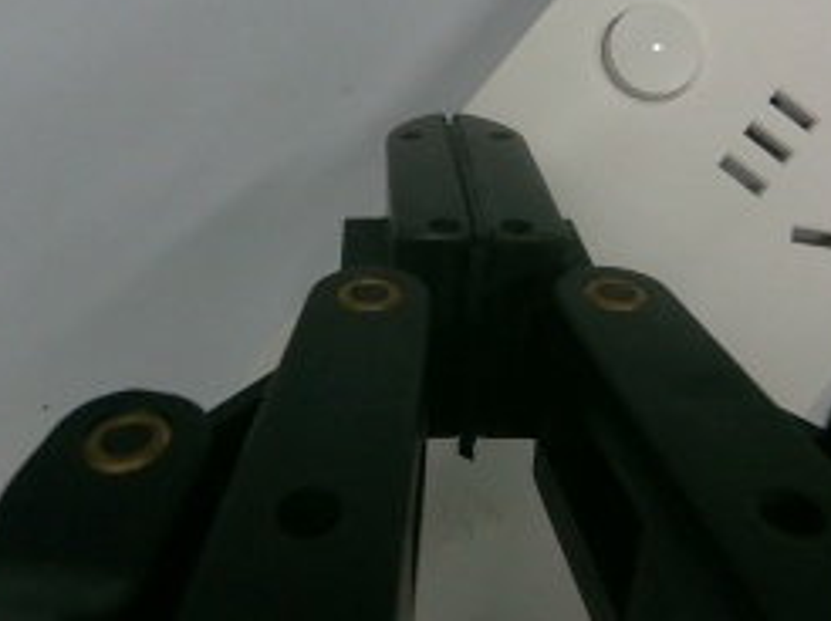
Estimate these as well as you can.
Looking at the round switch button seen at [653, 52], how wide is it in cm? About 1.5 cm across.
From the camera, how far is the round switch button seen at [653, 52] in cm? About 11.2 cm from the camera.
